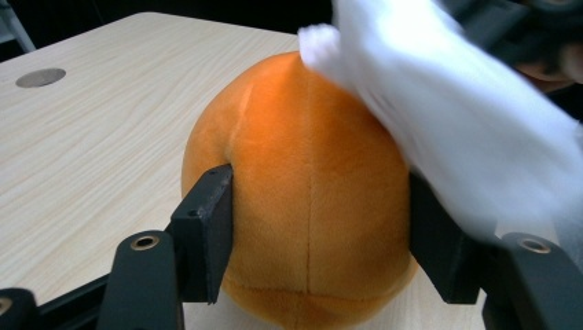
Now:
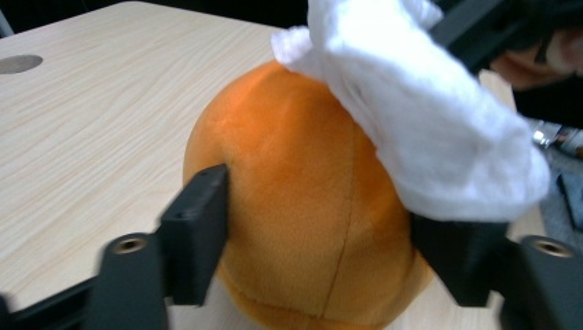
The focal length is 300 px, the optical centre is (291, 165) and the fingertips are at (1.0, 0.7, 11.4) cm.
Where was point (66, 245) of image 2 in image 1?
[96, 247]
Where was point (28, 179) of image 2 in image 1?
[58, 186]
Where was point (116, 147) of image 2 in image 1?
[137, 155]
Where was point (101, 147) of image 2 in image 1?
[123, 155]
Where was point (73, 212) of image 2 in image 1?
[101, 216]
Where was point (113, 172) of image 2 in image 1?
[135, 178]
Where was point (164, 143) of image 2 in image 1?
[181, 150]
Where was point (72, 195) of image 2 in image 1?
[99, 201]
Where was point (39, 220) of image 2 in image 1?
[70, 224]
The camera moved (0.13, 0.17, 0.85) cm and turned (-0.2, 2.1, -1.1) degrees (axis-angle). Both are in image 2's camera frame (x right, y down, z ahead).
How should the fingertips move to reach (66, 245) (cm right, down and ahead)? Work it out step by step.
Match in image 1: (96, 247)
Lens distortion: small
Corrected for the turn = (96, 247) rotated by (0.2, -2.1, 1.1) degrees = (79, 244)
Shift in x = 79 - 66 = 13 px
Pixels from centre = 79 - 291 = -212 px
Depth = (focal length · move right - pixels from centre · move ahead) / shift = (300 · 0.13 - (-212) · 0.85) / 13 = (39 - (-180.2)) / 13 = 219.2 / 13 = 16.9 cm
Right of the camera ≈ -12.9 cm
Down from the camera ≈ 4.6 cm
From the fingertips = (right, down, depth) - fingertips = (-12.9, 4.6, 16.9) - (1.0, 0.7, 11.4) = (-13.9, 3.9, 5.5) cm
If I closed now, would that point be between the fingertips? no
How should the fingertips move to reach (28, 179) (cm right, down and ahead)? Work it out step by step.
Match in image 1: (58, 186)
Lens distortion: small
Corrected for the turn = (58, 186) rotated by (0.2, -2.1, 1.1) degrees = (40, 181)
Shift in x = 40 - 28 = 12 px
Pixels from centre = 40 - 291 = -251 px
Depth = (focal length · move right - pixels from centre · move ahead) / shift = (300 · 0.13 - (-251) · 0.85) / 12 = (39 - (-213.35)) / 12 = 252.35 / 12 = 21.0 cm
Right of the camera ≈ -18.7 cm
Down from the camera ≈ 1.0 cm
From the fingertips = (right, down, depth) - fingertips = (-18.7, 1.0, 21.0) - (1.0, 0.7, 11.4) = (-19.7, 0.3, 9.6) cm
If I closed now, would that point be between the fingertips? no
